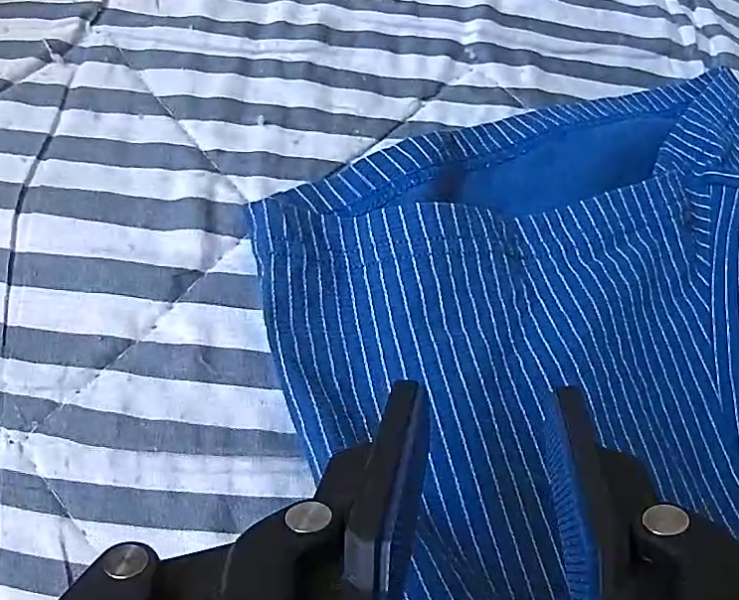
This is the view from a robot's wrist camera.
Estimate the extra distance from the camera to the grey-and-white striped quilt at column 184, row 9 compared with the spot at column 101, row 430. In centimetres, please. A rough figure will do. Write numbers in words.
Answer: Six centimetres
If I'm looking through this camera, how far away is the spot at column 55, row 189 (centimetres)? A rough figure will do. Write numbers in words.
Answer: Eighteen centimetres
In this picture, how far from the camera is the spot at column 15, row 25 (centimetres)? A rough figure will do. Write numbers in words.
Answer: Twenty centimetres
